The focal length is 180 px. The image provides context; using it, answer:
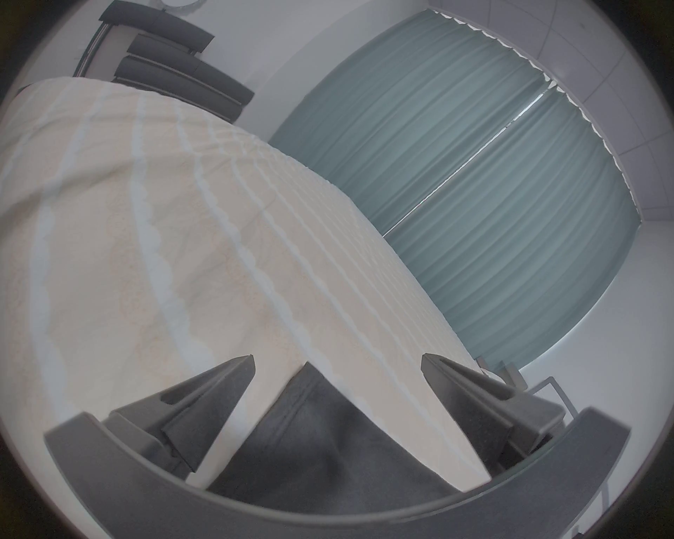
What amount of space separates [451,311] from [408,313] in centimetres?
112.9

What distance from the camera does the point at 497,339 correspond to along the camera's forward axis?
3.683 ft

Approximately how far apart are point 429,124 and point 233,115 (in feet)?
5.638

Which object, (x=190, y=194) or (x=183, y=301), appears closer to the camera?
(x=183, y=301)

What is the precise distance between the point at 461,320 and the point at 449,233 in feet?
2.261

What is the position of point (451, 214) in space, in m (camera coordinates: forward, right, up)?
(1.174, 0.842, 0.404)

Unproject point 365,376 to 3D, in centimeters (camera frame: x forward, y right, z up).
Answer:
(16.4, 2.9, -10.6)

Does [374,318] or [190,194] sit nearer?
[190,194]

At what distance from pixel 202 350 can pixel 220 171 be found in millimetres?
224

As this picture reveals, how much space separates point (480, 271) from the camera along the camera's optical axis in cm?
113.7

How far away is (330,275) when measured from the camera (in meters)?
0.249

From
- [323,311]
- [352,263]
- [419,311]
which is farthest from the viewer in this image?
[419,311]

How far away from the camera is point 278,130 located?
1.653 metres

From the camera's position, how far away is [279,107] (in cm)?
142.7

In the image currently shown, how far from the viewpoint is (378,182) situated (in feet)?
4.443

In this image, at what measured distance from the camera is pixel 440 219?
121.3 cm

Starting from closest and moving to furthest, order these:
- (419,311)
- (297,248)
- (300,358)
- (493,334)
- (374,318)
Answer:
1. (300,358)
2. (297,248)
3. (374,318)
4. (419,311)
5. (493,334)

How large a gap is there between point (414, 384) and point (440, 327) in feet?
1.782

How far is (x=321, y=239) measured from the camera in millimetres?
310

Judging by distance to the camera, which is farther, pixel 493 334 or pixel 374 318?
pixel 493 334

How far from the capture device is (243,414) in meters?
0.074

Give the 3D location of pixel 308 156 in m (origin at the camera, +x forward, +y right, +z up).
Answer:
(1.567, -0.265, 1.080)

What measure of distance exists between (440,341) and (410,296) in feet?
0.580
